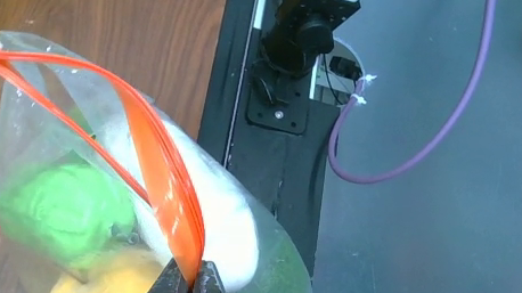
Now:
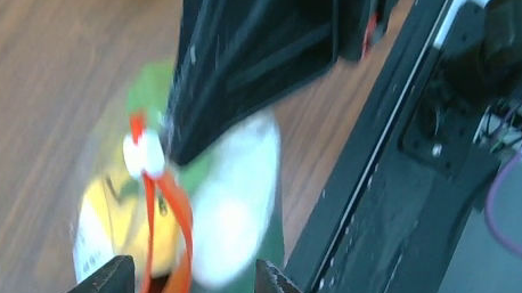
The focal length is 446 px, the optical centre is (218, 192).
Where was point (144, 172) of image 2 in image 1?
moved
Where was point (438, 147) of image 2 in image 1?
[279, 112]
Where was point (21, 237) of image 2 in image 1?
out of view
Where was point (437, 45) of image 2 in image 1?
[256, 28]
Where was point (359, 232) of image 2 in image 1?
hidden
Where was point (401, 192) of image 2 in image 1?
[260, 159]
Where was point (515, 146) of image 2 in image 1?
[348, 94]
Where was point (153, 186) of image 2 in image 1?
moved
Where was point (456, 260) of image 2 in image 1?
[326, 204]
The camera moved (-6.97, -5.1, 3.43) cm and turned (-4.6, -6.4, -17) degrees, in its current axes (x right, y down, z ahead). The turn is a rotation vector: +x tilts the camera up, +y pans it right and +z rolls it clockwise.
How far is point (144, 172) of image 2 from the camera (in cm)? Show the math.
In image 1: it moved, so can't triangulate
Depth ≈ 16.4 cm
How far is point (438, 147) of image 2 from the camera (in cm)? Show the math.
In image 1: (279, 112)
Lens distortion: small
With the camera's turn undone = (279, 112) rotated by (4.6, 6.4, 17) degrees = (359, 102)
Parallax in x = 359 − 438 = -79 px
Pixels from centre = 359 − 218 = 141 px
Depth = (focal length × move right − pixels from centre × move ahead) / parallax = (446 × (-6.97) − 141 × 3.43) / (-79) = (-3108.62 − 483.63) / (-79) = -3592.25 / (-79) = 45.5 cm
